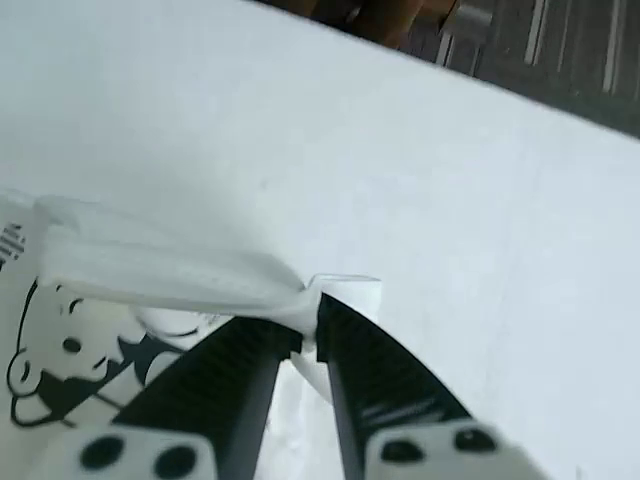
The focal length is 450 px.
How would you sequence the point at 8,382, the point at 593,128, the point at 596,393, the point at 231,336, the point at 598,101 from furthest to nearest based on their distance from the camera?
1. the point at 598,101
2. the point at 593,128
3. the point at 596,393
4. the point at 8,382
5. the point at 231,336

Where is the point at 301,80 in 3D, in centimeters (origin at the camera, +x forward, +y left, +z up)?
(34.3, 2.2, 12.1)

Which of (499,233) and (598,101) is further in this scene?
(598,101)

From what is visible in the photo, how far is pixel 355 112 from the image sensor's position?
34.0cm

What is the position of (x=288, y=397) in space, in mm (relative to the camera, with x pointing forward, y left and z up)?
(281, 26, -98)

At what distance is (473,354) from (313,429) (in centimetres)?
11.5

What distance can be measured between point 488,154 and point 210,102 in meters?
0.210

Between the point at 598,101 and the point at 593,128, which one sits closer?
the point at 593,128

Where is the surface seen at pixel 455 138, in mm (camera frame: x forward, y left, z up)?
(342, -95, 77)

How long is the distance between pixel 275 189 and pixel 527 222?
18.4cm

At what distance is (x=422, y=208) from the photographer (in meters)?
0.324

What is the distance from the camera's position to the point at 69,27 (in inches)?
13.16

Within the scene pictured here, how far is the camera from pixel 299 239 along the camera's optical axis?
30.9cm

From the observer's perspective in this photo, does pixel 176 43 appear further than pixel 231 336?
Yes

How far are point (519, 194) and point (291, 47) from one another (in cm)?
20.6

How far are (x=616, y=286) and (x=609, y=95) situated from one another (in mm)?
1338

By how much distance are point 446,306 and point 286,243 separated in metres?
0.117

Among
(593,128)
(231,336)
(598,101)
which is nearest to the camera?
(231,336)

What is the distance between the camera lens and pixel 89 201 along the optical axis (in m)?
0.299

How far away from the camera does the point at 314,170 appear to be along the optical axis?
323mm

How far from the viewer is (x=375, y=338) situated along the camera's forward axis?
0.112 m

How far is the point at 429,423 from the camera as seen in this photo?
0.275 feet

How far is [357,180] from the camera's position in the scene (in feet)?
1.064
